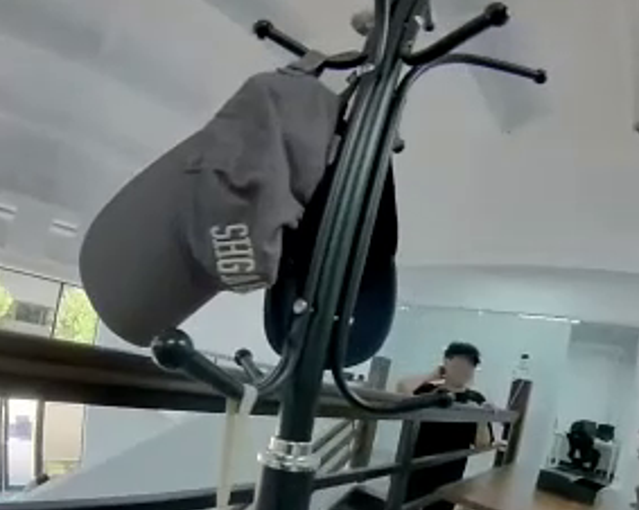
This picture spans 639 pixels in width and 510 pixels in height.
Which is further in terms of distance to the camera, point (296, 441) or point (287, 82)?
point (287, 82)

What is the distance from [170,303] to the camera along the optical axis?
0.258 meters

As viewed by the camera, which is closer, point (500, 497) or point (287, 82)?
point (287, 82)

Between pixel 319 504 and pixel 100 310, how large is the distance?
2.953 meters

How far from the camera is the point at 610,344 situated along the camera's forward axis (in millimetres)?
2970

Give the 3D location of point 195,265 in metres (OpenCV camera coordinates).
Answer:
(-0.087, 0.004, 0.248)

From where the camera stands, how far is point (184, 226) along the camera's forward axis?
9.50 inches

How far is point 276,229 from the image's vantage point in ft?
0.777

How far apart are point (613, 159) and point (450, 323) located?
285.4 cm

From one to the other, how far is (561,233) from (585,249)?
231 mm

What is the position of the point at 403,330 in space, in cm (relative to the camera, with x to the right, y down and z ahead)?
(120.0, 106.2, 480.3)

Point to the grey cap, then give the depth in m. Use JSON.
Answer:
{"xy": [202, 213], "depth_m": 0.241}

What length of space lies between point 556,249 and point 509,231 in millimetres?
417

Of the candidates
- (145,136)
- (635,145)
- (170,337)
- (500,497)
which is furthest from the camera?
(145,136)

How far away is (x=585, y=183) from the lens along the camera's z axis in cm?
229.9

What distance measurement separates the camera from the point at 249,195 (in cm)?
23.9

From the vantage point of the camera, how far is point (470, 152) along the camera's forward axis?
122.61 inches

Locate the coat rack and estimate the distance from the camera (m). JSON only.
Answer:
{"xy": [324, 292], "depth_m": 0.285}

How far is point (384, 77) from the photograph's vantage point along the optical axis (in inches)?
13.81
